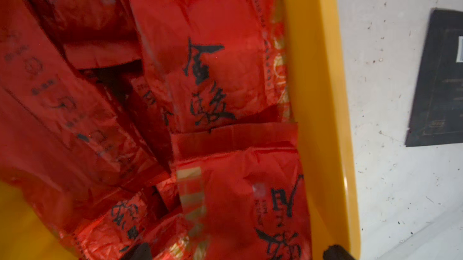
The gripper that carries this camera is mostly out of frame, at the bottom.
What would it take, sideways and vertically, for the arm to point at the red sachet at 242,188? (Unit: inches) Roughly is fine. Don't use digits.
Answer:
right zero inches, up one inch
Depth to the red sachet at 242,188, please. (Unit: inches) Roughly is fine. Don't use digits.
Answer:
four inches
